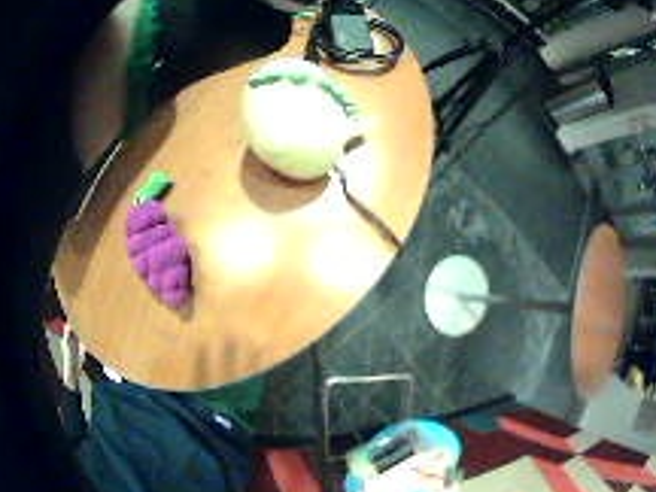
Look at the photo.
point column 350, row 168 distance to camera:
328 millimetres
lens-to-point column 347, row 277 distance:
315 millimetres
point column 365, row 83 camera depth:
342 millimetres
